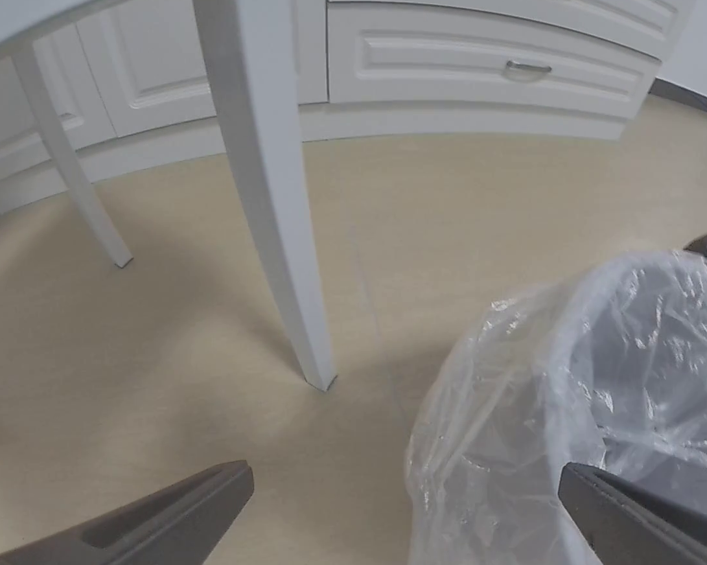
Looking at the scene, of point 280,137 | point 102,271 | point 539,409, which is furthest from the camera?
point 102,271

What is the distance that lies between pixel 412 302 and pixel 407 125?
0.430m

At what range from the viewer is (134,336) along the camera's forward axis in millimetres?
396

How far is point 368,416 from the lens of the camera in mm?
333

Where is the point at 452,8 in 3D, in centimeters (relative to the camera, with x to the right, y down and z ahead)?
(14.9, -46.8, 46.1)

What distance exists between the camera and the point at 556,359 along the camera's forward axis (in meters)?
0.114

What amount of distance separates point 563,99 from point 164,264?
2.795ft

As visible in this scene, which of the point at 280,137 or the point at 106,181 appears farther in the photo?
the point at 106,181

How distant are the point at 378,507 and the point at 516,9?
768mm

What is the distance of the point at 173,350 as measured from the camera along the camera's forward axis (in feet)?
1.259

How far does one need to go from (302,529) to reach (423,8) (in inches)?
28.66

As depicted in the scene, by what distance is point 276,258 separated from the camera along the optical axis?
18.7 centimetres

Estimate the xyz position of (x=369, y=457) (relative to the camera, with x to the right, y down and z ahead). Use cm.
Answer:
(1.2, 17.3, 30.8)

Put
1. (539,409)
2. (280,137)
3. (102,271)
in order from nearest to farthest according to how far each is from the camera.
(539,409)
(280,137)
(102,271)

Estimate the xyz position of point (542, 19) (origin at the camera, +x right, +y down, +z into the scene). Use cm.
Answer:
(32.7, -49.5, 46.7)

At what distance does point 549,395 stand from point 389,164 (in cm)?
56.5

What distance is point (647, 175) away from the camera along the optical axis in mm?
638

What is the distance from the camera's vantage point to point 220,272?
0.455m

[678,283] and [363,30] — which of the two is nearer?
[678,283]

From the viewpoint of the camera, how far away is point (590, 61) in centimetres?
53.9

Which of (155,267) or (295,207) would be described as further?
(155,267)

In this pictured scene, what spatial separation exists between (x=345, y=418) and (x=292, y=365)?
0.085 metres

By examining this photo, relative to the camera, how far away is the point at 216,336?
395mm
